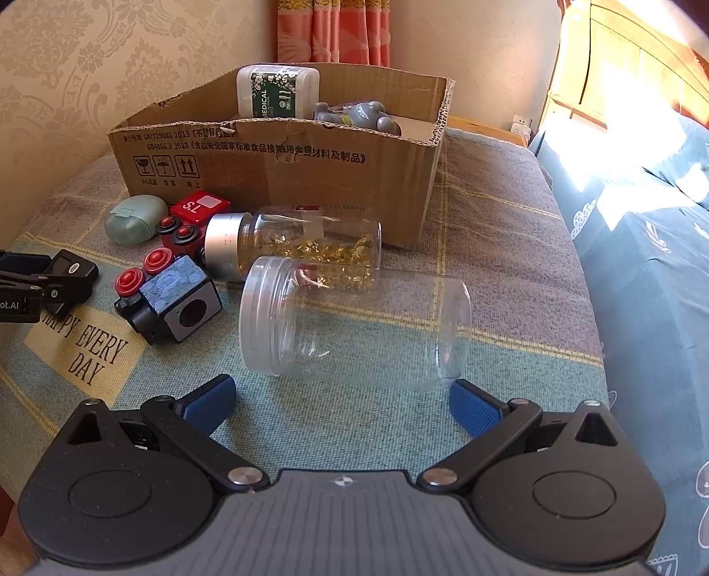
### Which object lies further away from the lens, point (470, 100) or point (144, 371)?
point (470, 100)

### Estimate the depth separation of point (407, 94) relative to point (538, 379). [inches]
6.8 in

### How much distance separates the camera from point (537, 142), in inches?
39.5 in

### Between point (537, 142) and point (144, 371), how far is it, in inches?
54.2 in

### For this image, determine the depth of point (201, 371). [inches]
6.1 in

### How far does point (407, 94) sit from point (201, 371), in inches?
14.2 in

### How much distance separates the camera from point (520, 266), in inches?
8.1 in

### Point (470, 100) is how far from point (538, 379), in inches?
55.3 in

